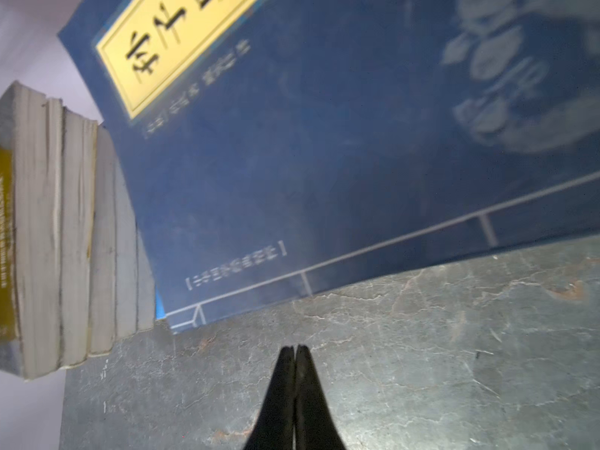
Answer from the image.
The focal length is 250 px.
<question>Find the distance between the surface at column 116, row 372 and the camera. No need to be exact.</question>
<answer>44cm, roughly.</answer>
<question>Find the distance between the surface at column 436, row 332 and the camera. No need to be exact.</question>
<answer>22cm, roughly.</answer>
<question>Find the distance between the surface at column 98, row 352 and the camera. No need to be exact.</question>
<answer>15cm, roughly.</answer>
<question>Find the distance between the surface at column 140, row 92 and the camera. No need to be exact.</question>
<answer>10cm, roughly.</answer>
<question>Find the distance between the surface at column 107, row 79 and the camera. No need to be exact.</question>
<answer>11cm, roughly.</answer>
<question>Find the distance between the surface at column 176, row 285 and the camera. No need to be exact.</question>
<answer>11cm, roughly.</answer>
